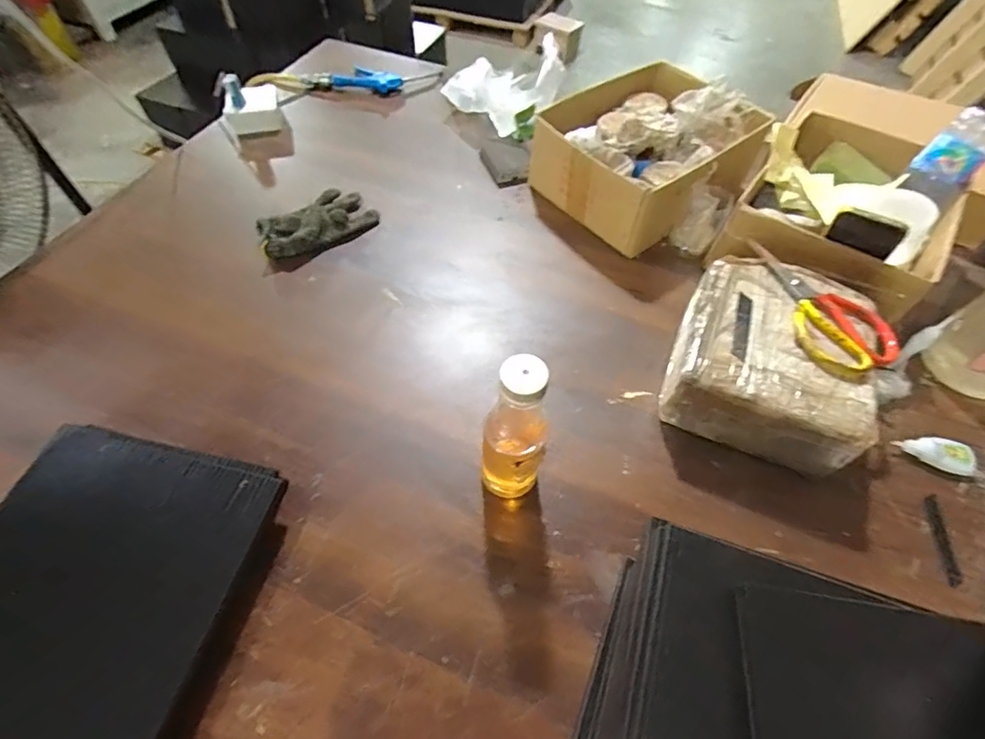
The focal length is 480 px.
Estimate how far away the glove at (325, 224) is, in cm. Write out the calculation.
Edge pixels: (266, 255), (375, 209)
Physical size ~ 18.9 cm
Size in pixels = sqrt((375 - 266)**2 + (255 - 209)**2) = 118 px
Depth = focal length * physical size / size in pixels = 480 * 18.9 / 118 = 76.9 cm
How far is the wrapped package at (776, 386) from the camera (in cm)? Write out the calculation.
Edge pixels: (668, 358), (879, 435)
Physical size ~ 27.7 cm
Size in pixels = sqrt((879 - 668)**2 + (435 - 358)**2) = 225 px
Depth = focal length * physical size / size in pixels = 480 * 27.7 / 225 = 59.1 cm
